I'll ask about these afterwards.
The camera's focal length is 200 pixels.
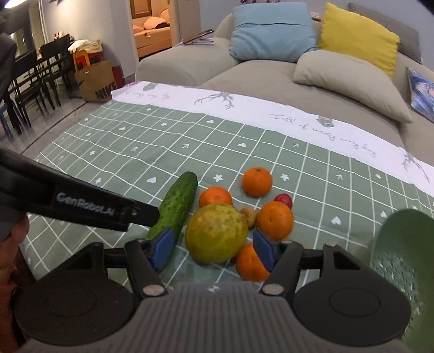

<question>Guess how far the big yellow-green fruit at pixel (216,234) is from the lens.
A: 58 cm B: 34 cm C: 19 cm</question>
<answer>C</answer>
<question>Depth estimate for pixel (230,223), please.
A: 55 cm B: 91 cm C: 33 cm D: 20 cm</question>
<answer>D</answer>
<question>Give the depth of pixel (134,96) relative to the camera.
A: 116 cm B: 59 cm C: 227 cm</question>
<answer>B</answer>
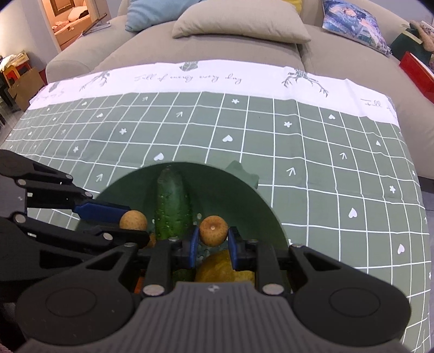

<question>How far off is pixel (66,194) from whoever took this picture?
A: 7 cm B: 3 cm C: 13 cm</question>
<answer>C</answer>
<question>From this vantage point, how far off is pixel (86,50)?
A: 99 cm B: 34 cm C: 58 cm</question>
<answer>C</answer>
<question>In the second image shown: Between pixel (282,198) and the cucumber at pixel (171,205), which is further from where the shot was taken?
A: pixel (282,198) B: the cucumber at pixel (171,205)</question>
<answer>A</answer>
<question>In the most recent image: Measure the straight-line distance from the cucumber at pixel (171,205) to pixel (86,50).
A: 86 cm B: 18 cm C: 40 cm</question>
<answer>A</answer>
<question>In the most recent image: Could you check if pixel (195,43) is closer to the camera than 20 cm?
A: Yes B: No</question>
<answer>B</answer>
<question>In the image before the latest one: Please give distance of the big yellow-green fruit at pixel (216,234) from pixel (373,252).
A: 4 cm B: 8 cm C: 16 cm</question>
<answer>C</answer>
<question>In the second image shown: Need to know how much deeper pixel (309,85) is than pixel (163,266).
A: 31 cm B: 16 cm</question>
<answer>A</answer>
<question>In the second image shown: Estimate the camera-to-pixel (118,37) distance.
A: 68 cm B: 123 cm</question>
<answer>A</answer>
